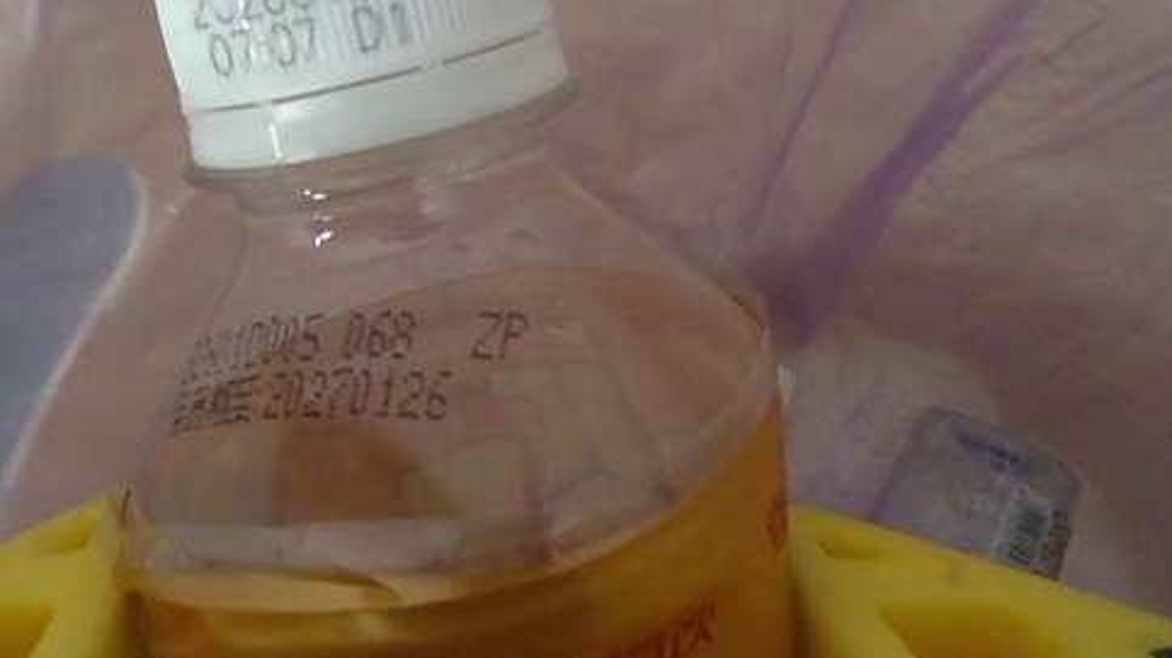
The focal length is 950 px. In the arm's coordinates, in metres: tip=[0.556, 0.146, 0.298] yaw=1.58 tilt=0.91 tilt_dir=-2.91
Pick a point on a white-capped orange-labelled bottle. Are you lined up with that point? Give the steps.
White-capped orange-labelled bottle: pixel (457, 494)
Where the gripper would land, going straight down: (479, 549)
Gap right in the image ≈ 0.009 m, ignoring height (the point only appears left of the landing spot because of the viewpoint)
Gap up in the image ≈ 0.001 m
Image right, in the arm's axes = (cos(yaw), sin(yaw)) = (cos(1.58), sin(1.58)) = (-0.009, 1.000)
Image up, in the arm's axes = (-sin(yaw), cos(yaw)) = (-1.000, -0.009)
Move = gap right · image right + gap up · image up = 0.009 · (-0.009, 1.000) + 0.001 · (-1.000, -0.009) = (-0.001, 0.009) m
New position = tip + move = (0.556, 0.146) + (-0.001, 0.009) = (0.555, 0.155) m
Length of the move = √((-0.001)² + 0.009²) = 0.009 m
Lined up (within 0.02 m)? 0.009 < 0.02, so yes
